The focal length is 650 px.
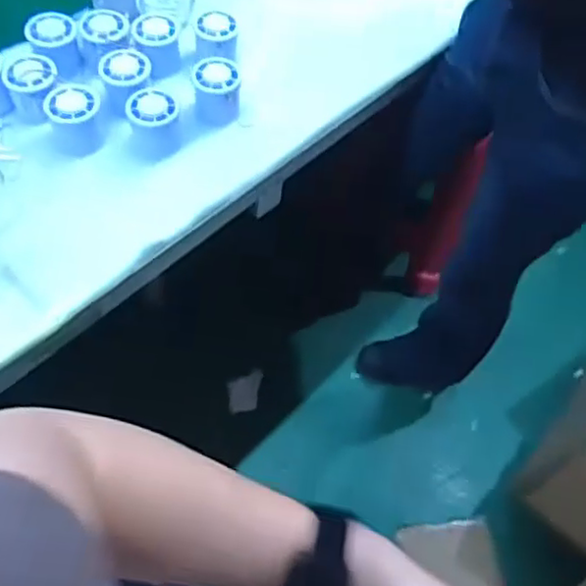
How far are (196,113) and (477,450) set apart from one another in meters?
0.956

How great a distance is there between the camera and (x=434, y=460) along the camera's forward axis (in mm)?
1380

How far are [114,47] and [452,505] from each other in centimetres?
108.1

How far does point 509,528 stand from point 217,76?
1.061 m

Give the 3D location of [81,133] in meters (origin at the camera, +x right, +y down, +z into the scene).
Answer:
(-0.233, -0.176, 0.693)

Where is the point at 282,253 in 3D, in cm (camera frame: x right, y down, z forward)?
(-2.3, -8.7, 137.3)

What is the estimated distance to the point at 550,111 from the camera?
2.257 ft

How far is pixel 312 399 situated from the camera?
1415 millimetres

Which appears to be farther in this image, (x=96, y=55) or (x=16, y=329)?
(x=16, y=329)

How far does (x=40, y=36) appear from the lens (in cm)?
70.0

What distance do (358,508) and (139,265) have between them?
89.8 cm

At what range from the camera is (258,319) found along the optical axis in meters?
1.375

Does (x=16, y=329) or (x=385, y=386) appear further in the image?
(x=385, y=386)

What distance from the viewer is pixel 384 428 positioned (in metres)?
1.399

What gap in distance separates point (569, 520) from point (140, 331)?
0.792 metres

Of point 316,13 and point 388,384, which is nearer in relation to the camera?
point 316,13

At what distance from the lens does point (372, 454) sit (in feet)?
4.568

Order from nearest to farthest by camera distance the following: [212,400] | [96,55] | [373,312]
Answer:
[96,55] → [212,400] → [373,312]

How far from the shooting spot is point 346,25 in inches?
41.79

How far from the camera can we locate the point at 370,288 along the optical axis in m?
1.561

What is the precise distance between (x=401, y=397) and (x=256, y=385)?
12.11 inches

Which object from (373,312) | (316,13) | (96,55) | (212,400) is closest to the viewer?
(96,55)

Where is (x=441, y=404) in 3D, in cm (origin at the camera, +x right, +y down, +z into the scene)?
(30.9, 22.8, 140.3)
